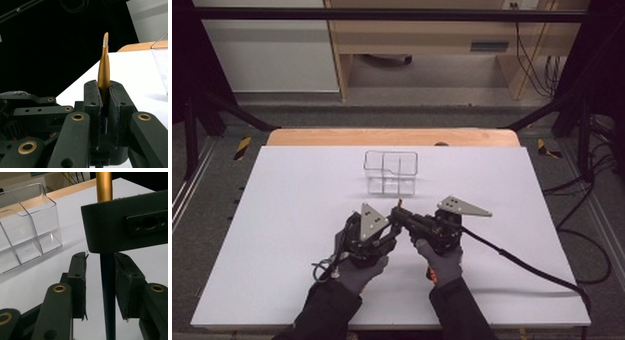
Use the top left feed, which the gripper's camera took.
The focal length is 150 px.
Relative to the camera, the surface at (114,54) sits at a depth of 579 mm.
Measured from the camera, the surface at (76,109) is 123 mm away.
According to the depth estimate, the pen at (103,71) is 106 mm from the camera.
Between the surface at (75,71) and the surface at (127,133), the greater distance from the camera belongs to the surface at (75,71).
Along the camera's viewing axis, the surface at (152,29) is 1475 mm out.
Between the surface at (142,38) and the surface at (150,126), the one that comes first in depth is the surface at (150,126).
